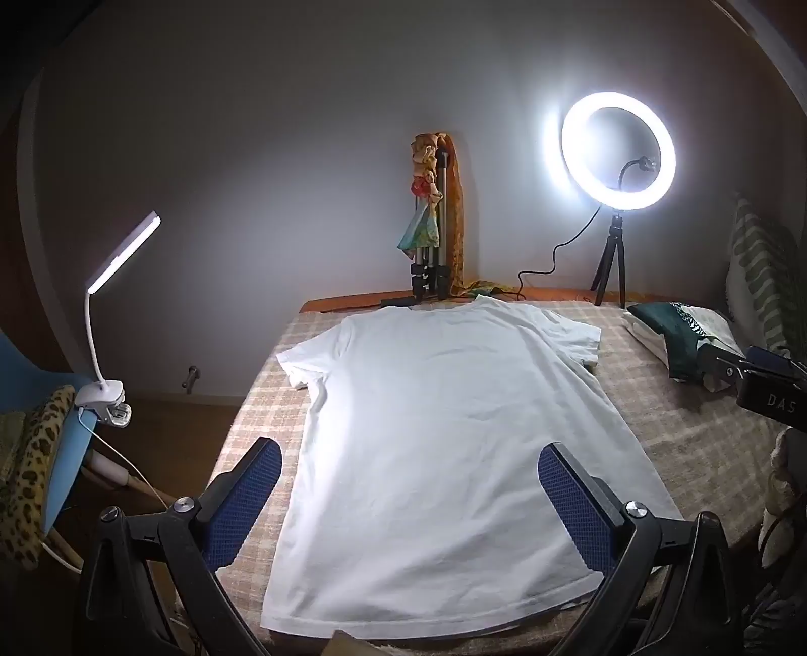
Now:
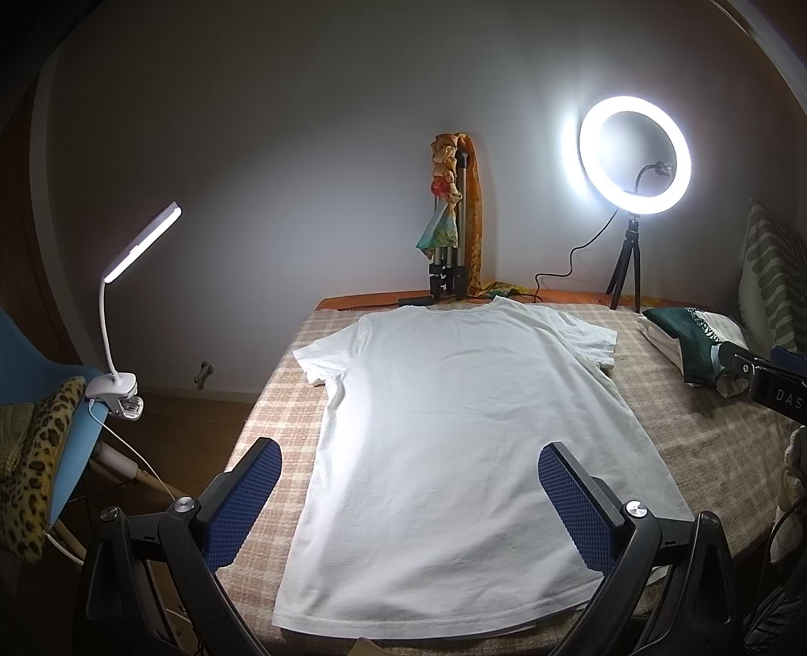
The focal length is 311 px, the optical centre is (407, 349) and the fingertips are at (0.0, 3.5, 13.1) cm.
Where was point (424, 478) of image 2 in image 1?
[406, 480]
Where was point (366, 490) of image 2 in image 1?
[349, 492]
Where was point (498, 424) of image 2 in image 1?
[479, 424]
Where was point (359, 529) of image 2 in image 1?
[343, 530]
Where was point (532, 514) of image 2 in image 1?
[514, 514]
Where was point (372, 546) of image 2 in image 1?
[356, 547]
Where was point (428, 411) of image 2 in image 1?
[410, 412]
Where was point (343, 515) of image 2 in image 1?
[327, 518]
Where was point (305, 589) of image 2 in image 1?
[292, 591]
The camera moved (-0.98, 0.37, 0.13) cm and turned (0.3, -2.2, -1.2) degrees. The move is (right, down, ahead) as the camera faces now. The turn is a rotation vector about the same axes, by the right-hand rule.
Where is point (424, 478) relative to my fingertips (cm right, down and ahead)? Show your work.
Same point in image 1: (406, 480)
Lens distortion: small
Without the rotation = (406, 480) rotated by (-0.3, 2.2, 1.2) degrees = (415, 482)
Parallax in x = 415 - 424 = -9 px, too small to triangulate
Depth by eye: about 29.1 cm
Right of the camera: about 1.7 cm
Down from the camera: about 12.9 cm
From the fingertips = (right, down, depth) - fingertips = (1.7, 12.9, 29.1) - (0.0, 3.5, 13.1) = (1.7, 9.4, 16.0) cm
Between the fingers? no
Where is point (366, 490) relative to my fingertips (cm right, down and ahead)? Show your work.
Same point in image 1: (349, 492)
Lens distortion: small
Without the rotation = (349, 492) rotated by (-0.3, 2.2, 1.2) degrees = (358, 492)
Parallax in x = 358 - 366 = -8 px, too small to triangulate
Depth by eye: about 28.3 cm
Right of the camera: about -4.0 cm
Down from the camera: about 13.9 cm
From the fingertips = (right, down, depth) - fingertips = (-4.0, 13.9, 28.3) - (0.0, 3.5, 13.1) = (-4.0, 10.4, 15.2) cm
Between the fingers? no
